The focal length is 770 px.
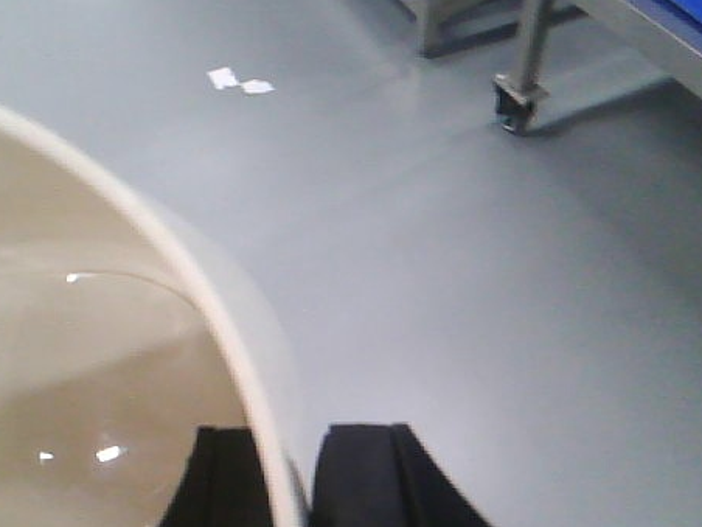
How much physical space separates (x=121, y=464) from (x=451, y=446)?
1007 millimetres

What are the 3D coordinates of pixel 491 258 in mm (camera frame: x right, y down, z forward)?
(246, -8, 1365)

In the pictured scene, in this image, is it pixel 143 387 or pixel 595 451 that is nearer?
pixel 143 387

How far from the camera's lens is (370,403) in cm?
119.2

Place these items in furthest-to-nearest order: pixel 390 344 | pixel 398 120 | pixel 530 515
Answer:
pixel 398 120 → pixel 390 344 → pixel 530 515

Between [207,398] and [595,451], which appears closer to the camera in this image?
[207,398]

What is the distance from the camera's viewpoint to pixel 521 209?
56.55 inches

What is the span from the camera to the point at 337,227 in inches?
55.72

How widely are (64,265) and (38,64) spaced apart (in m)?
1.75

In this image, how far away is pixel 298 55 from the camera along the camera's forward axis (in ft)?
5.70

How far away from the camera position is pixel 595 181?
4.846ft

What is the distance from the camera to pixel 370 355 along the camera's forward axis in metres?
1.25

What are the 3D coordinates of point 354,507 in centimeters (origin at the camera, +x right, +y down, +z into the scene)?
(0.1, 3.2, 10.0)

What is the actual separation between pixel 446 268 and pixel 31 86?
102.6 cm

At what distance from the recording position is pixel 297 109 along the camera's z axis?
1.62 meters

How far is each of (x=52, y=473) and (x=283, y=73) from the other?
1582mm

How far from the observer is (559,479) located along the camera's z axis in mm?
1118

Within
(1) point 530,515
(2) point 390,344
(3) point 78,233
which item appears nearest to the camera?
(3) point 78,233

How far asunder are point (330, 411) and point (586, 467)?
1.241 ft

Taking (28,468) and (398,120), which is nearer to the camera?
(28,468)

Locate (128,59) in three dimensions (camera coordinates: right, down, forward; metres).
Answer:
(-0.510, -0.467, 1.742)

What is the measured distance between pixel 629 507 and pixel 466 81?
93.5 centimetres

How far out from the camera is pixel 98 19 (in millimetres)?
1842
